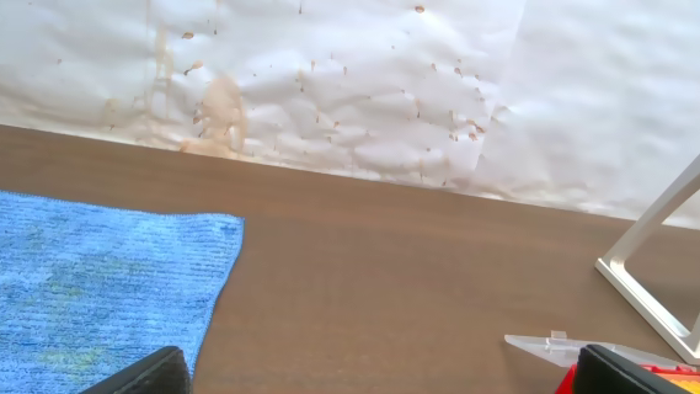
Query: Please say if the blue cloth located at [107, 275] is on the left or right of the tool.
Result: left
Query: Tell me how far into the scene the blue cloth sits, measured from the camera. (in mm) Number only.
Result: 335
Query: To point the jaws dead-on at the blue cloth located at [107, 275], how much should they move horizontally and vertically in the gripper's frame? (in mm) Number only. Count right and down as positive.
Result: (-237, 115)
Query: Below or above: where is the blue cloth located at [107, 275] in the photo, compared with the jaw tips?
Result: above
